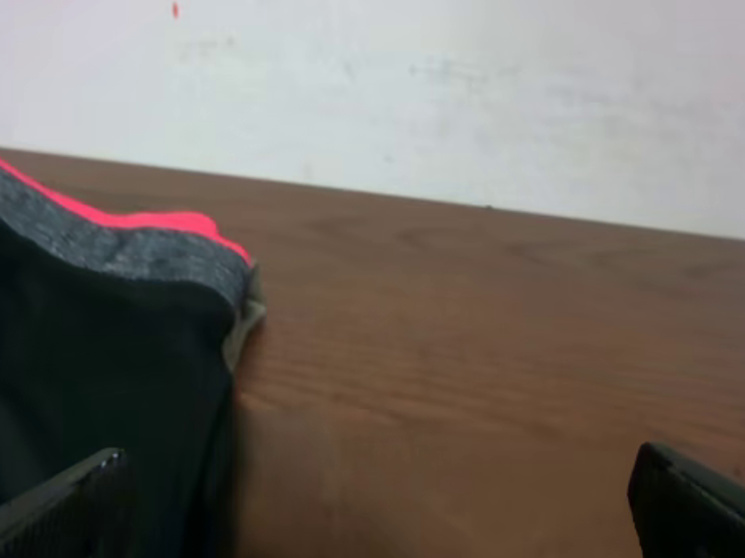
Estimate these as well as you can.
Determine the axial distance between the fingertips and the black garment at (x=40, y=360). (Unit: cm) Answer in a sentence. Counting only the direction the gripper points, the black garment at (x=40, y=360) is ahead of the jaw tips by 9.8 centimeters.
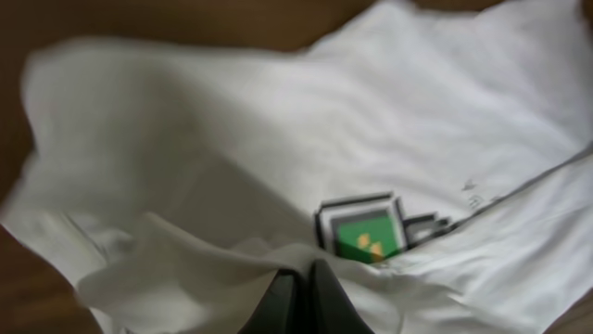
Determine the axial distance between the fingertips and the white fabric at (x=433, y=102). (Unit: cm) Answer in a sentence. Counting only the direction the gripper points, the white fabric at (x=433, y=102) is ahead of the jaw tips by 22.0 centimeters.
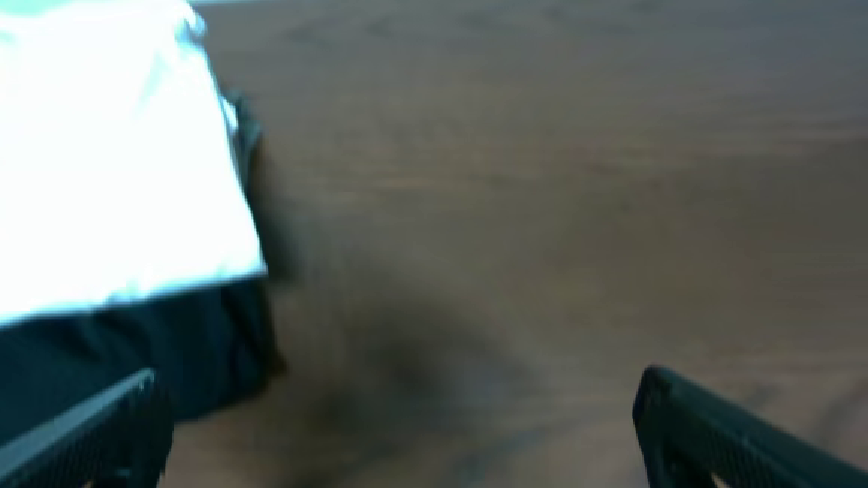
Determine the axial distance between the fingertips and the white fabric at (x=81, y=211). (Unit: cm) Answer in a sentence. Counting only the direction the gripper points, the white fabric at (x=81, y=211) is ahead of the jaw tips by 13.7 centimeters.
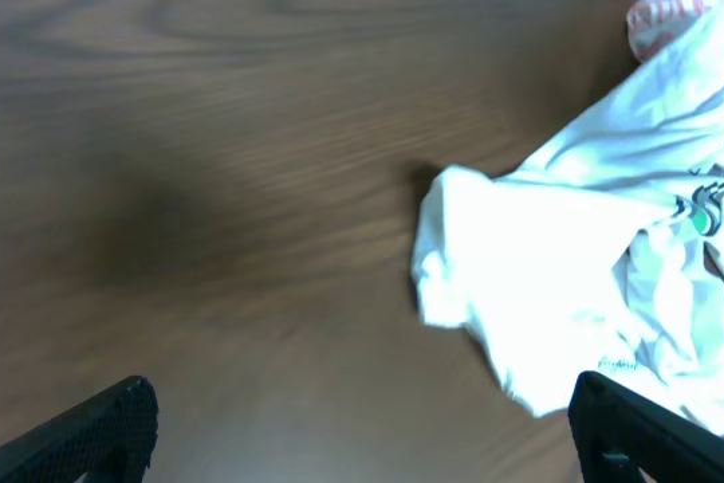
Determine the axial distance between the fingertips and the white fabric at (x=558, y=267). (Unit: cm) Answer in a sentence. Counting only the direction the gripper points, the white fabric at (x=558, y=267) is ahead of the jaw tips by 23.2 centimeters.
